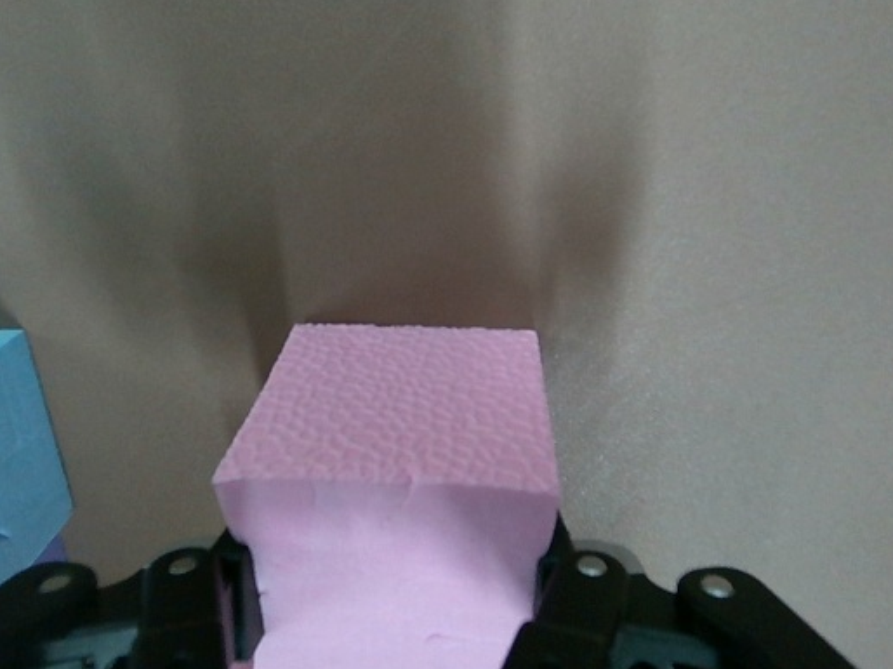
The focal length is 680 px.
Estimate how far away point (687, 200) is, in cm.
15.2
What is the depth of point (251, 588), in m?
0.127
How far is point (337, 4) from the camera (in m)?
0.142
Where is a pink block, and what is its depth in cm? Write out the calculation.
Pixel: (386, 480)
Edges: (221, 504), (556, 504)
Apparent span = 556 - 221 = 335 px
Real span ≈ 5.8 cm
Depth = focal length * real span / apparent span = 680 * 5.8 / 335 = 11.8 cm
